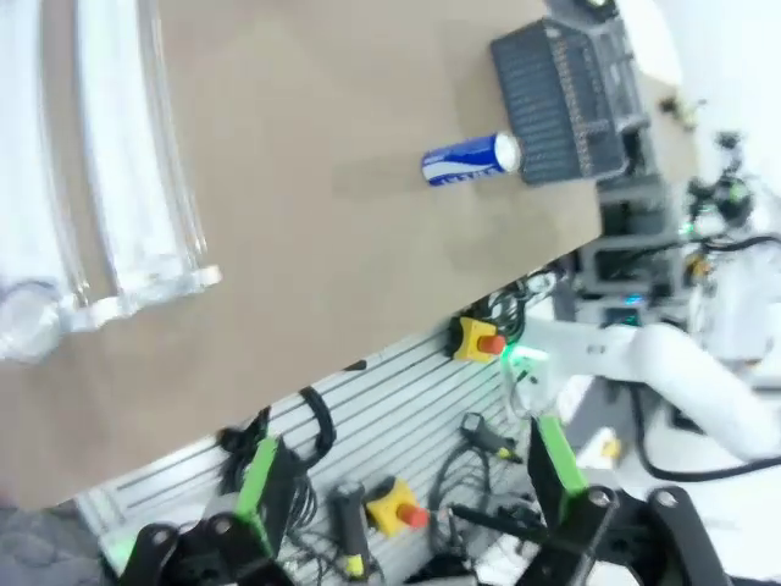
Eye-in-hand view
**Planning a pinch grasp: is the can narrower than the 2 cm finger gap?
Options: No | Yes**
No

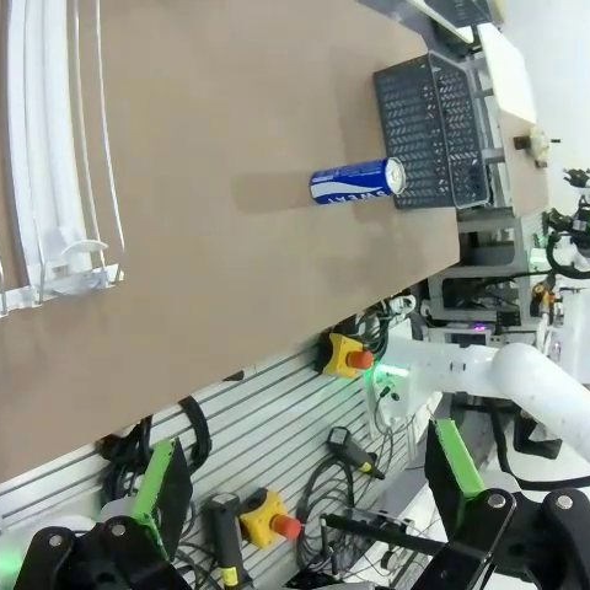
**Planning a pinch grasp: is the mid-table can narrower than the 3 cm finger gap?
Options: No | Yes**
No

